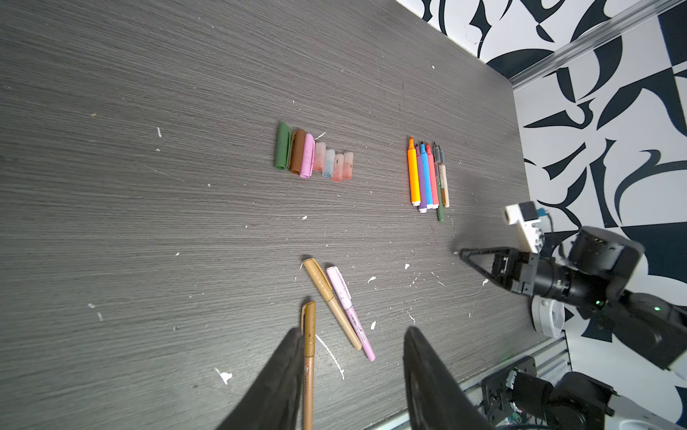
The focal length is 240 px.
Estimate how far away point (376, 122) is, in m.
0.42
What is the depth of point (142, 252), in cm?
22.9
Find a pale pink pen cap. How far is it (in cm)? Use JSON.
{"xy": [308, 148], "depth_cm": 32.8}
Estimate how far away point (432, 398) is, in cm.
6.3
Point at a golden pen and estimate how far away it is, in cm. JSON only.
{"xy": [316, 272], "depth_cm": 30.6}
